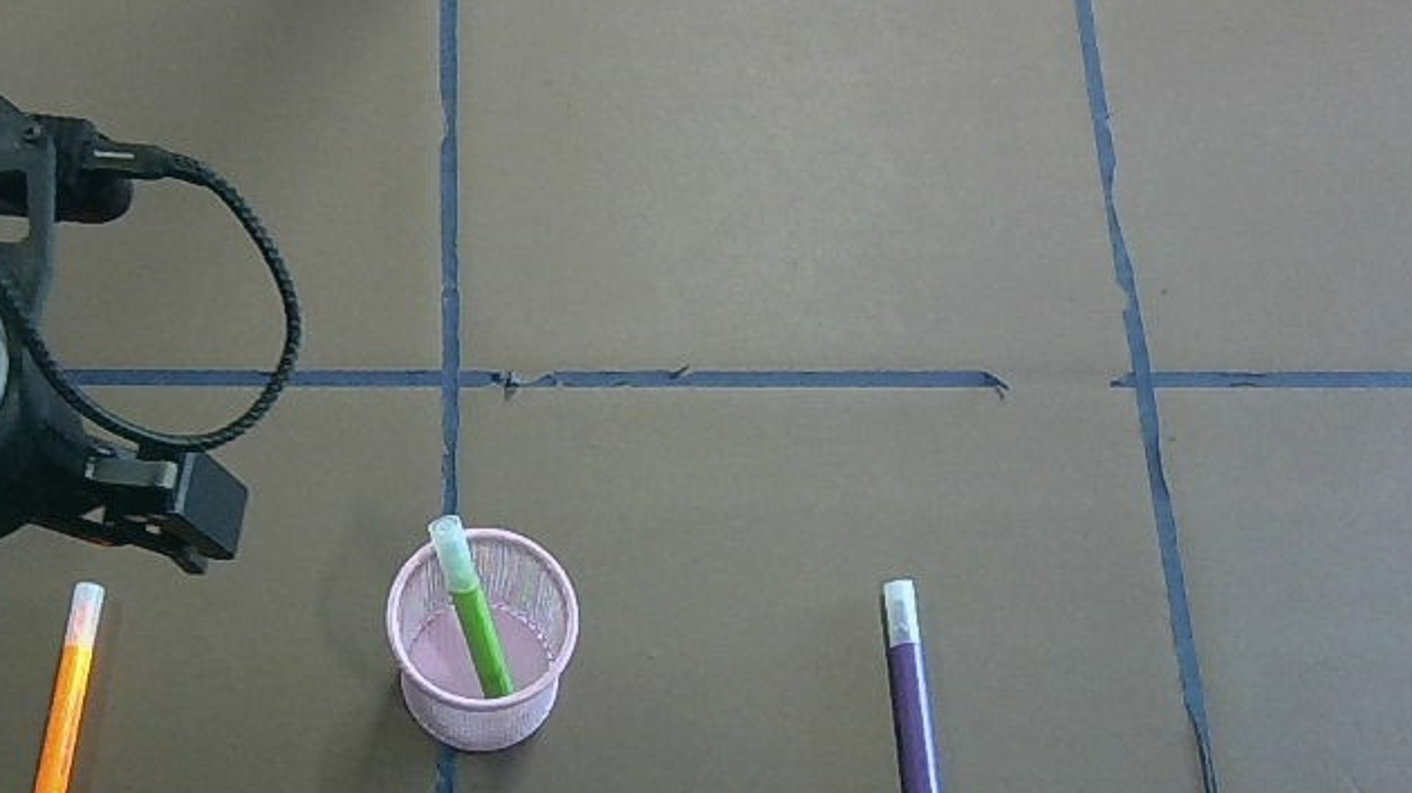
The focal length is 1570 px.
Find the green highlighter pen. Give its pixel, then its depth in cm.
(449, 540), 75.1 cm
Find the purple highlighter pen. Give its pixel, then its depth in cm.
(915, 720), 81.8 cm
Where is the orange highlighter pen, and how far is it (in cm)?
(84, 614), 84.1 cm
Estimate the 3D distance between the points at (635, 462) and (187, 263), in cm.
29.1
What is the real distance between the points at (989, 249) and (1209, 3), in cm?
23.8
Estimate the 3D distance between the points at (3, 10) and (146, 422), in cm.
30.5
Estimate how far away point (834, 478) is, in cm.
87.6
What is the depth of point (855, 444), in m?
0.888
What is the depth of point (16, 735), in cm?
82.2
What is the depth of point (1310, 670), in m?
0.840
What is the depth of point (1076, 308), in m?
0.923
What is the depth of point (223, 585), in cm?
85.1
